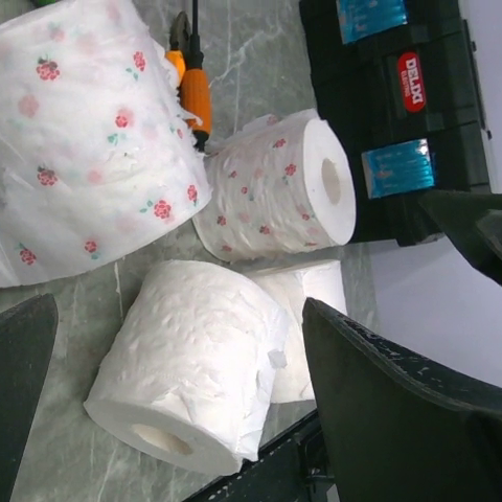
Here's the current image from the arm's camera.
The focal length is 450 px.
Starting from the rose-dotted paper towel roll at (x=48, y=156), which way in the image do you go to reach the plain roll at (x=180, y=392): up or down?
down

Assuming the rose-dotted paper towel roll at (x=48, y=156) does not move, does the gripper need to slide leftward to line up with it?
yes

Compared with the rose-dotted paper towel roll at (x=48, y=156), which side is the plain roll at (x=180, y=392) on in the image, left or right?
right

